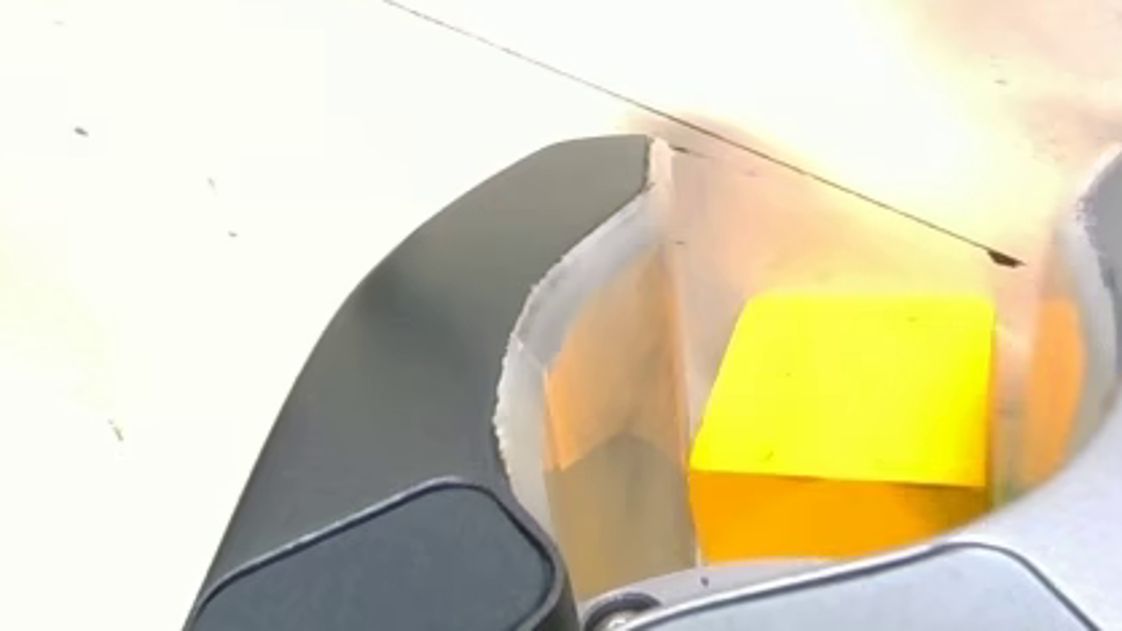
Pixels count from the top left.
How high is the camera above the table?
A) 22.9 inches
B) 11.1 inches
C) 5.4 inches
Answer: C)
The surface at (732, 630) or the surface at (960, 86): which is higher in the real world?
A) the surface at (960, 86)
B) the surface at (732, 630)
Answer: B)
